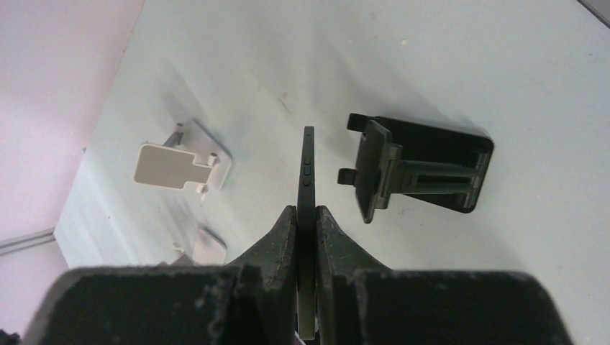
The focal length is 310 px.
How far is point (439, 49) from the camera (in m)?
0.27
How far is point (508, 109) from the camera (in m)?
0.25
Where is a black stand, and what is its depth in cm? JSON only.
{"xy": [395, 170], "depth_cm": 21.6}
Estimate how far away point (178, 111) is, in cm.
48.5
